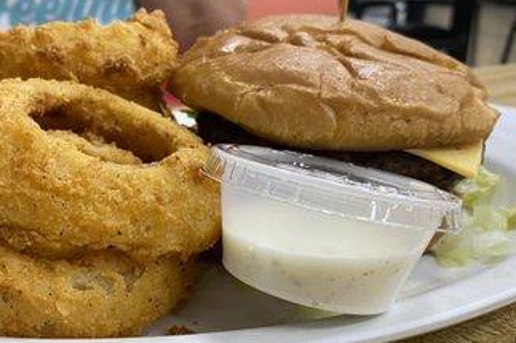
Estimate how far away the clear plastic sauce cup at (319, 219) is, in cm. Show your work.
Edges: (207, 169), (454, 228)
Physical size ≈ 6.8 cm
Apparent size = √((454 − 207)² + (228 − 169)²) = 254 px
Focal length ≈ 720 px
Depth = focal length × physical size / apparent size = 720 × 6.8 / 254 = 19.3 cm
